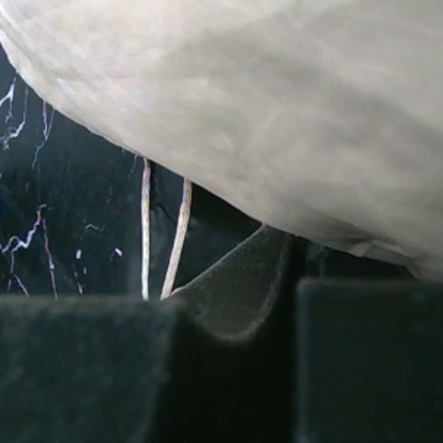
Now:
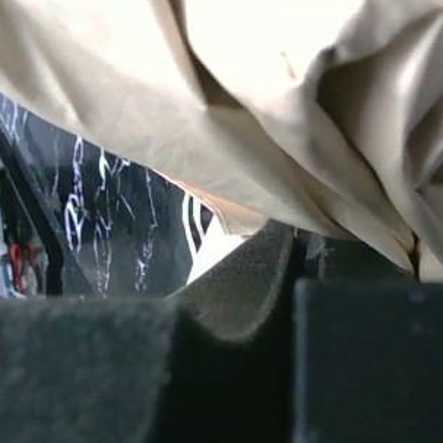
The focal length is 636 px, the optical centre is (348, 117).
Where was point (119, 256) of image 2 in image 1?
hidden
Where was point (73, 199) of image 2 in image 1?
out of view
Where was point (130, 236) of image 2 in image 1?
hidden
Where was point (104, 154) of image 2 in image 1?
out of view
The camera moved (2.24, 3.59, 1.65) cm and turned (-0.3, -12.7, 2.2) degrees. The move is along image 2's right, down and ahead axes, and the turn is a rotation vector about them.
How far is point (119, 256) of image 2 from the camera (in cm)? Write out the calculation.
In image 1: hidden, so can't triangulate
Estimated depth ≈ 28.7 cm
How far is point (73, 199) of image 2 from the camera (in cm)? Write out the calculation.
In image 1: out of view, so can't triangulate
Estimated depth ≈ 33.7 cm
